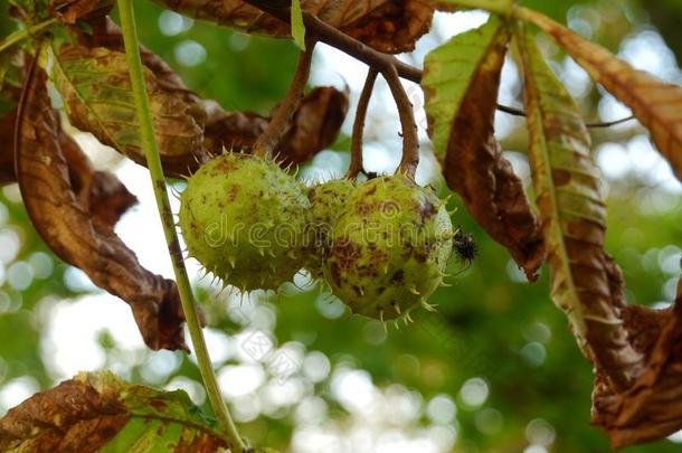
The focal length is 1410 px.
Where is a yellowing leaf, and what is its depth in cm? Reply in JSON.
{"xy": [572, 220], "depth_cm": 44.1}
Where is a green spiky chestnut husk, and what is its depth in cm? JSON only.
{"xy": [389, 248], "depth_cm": 51.5}
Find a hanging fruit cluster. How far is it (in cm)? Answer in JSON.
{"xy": [319, 233], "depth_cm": 53.5}
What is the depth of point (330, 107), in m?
0.665
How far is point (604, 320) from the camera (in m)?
0.438
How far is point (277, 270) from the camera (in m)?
0.531
